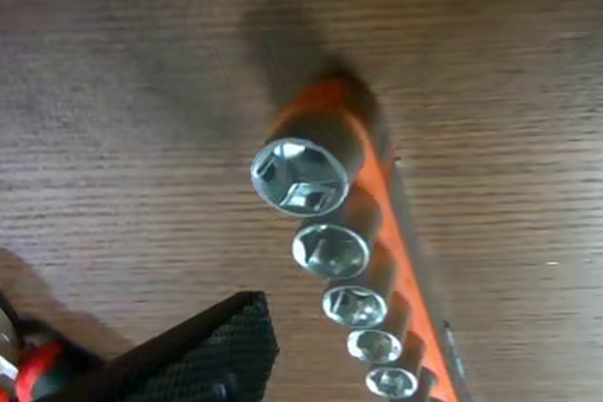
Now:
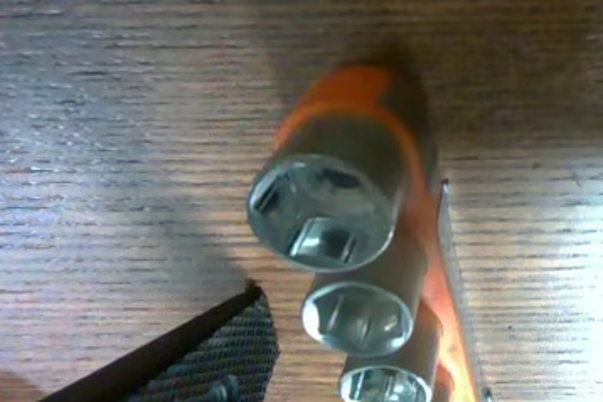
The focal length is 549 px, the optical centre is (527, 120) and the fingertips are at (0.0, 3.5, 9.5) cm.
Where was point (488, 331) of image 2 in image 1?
[442, 275]
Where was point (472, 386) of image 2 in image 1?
[428, 314]
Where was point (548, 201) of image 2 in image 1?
[475, 171]
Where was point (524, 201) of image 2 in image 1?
[457, 171]
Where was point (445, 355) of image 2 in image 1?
[401, 285]
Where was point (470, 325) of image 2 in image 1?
[427, 270]
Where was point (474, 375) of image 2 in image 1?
[430, 308]
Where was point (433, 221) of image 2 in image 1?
[385, 187]
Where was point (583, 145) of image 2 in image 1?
[497, 129]
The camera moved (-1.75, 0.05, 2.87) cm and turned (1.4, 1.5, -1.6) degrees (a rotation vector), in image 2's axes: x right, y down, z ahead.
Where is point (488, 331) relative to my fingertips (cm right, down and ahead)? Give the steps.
Same point in image 1: (442, 275)
Lens distortion: small
Corrected for the turn = (442, 275) rotated by (-1.4, -1.5, 1.6) degrees = (422, 288)
Shift in x = 422 - 488 = -66 px
Pixels from centre = 422 - 527 = -105 px
Depth = (focal length * move right - pixels from centre * move ahead) / shift = (549 * (-1.75) - (-105) * 2.87) / (-66) = (-960.75 - (-301.35)) / (-66) = -659.4 / (-66) = 10.0 cm
Right of the camera = (x - centre x) * depth / focal length = (488 - 527) * 10.0 / 549 = -0.7 cm
Down from the camera = (y - centre y) * depth / focal length = (331 - 120) * 10.0 / 549 = 3.8 cm
From the fingertips = (right, down, depth) - fingertips = (-0.7, 3.8, 10.0) - (0.0, 3.5, 9.5) = (-0.7, 0.3, 0.5) cm
Would the fingertips close on that exact spot? yes
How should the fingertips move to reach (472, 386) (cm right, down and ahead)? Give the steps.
Same point in image 1: (428, 314)
Lens distortion: small
Corrected for the turn = (428, 314) rotated by (-1.4, -1.5, 1.6) degrees = (406, 327)
Shift in x = 406 - 472 = -66 px
Pixels from centre = 406 - 527 = -121 px
Depth = (focal length * move right - pixels from centre * move ahead) / shift = (549 * (-1.75) - (-121) * 2.87) / (-66) = (-960.75 - (-347.27)) / (-66) = -613.48 / (-66) = 9.3 cm
Right of the camera = (x - centre x) * depth / focal length = (472 - 527) * 9.3 / 549 = -0.9 cm
Down from the camera = (y - centre y) * depth / focal length = (386 - 120) * 9.3 / 549 = 4.5 cm
From the fingertips = (right, down, depth) - fingertips = (-0.9, 4.5, 9.3) - (0.0, 3.5, 9.5) = (-0.9, 1.0, -0.2) cm
Would the fingertips close on that exact spot? yes
